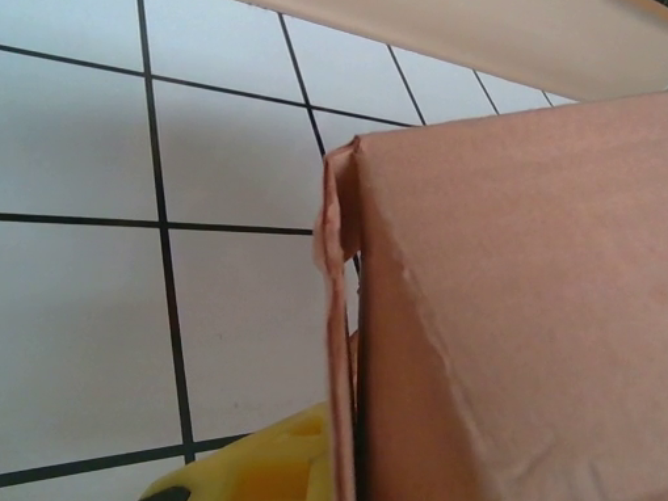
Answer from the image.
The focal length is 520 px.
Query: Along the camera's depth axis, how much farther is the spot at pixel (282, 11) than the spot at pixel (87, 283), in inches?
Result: From the viewpoint, the spot at pixel (282, 11) is farther than the spot at pixel (87, 283) by approximately 8.1 inches.
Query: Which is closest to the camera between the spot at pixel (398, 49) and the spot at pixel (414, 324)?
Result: Of the two, the spot at pixel (398, 49) and the spot at pixel (414, 324), the one nearest the camera is the spot at pixel (414, 324).
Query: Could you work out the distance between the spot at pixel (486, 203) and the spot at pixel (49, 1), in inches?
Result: The distance from the spot at pixel (486, 203) to the spot at pixel (49, 1) is 12.1 inches.
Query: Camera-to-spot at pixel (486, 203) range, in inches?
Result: In this image, the depth of the spot at pixel (486, 203) is roughly 2.7 inches.
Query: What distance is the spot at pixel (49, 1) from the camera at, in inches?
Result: The distance from the camera to the spot at pixel (49, 1) comes out to 11.2 inches.
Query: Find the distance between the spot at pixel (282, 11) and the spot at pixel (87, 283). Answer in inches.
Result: The direct distance between the spot at pixel (282, 11) and the spot at pixel (87, 283) works out to 11.7 inches.
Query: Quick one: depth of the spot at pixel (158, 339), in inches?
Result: In camera coordinates, the spot at pixel (158, 339) has a depth of 8.3 inches.
